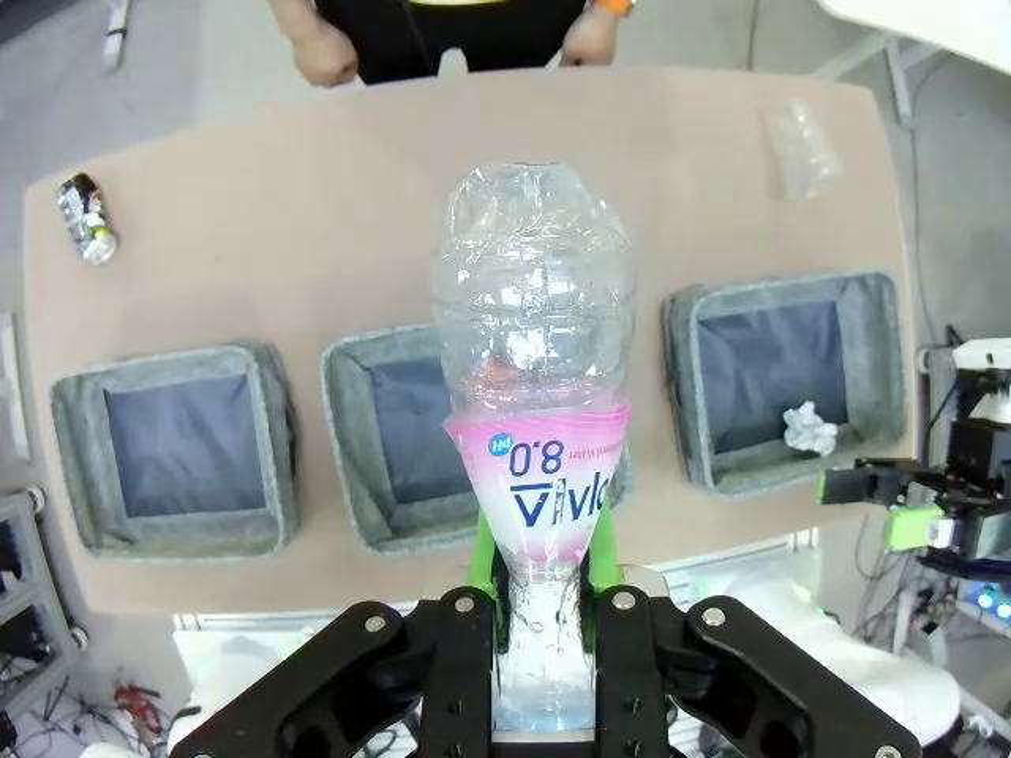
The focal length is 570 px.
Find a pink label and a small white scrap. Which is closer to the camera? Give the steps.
Pink label: pixel (542, 469), depth ≈ 11.2 cm
Small white scrap: pixel (809, 433), depth ≈ 62.6 cm
Compare the depths: 11.2 < 62.6
Closer: pink label
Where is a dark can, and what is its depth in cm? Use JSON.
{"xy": [79, 196], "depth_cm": 51.9}
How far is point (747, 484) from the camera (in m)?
0.59
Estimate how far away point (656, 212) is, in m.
0.62
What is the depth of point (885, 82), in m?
1.50
